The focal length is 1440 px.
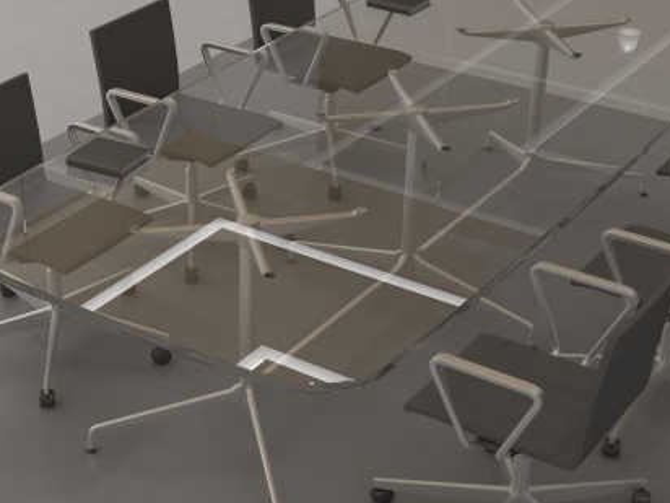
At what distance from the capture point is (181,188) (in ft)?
13.0

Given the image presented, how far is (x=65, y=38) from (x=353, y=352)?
4188 millimetres

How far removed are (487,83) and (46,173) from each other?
1.48 m

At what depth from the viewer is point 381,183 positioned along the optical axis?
4.02m

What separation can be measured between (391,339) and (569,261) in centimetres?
197

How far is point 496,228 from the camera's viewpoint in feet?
12.5

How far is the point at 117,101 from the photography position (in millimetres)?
4971

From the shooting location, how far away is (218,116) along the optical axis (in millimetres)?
4400

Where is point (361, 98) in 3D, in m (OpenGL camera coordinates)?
(0.08, 0.48, -4.54)

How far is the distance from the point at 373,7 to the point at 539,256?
42.3 inches

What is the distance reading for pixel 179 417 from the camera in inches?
167

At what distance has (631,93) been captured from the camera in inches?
182

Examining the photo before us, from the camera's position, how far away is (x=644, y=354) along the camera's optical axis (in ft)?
11.6

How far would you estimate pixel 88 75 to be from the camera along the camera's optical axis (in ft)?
21.6

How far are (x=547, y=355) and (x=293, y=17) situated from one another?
2323 millimetres

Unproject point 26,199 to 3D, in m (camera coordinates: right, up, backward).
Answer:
(-0.84, 0.14, -3.88)

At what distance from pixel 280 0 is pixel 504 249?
2.22 meters

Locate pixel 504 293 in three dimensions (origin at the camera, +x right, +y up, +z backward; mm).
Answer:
(564, -142, -4943)
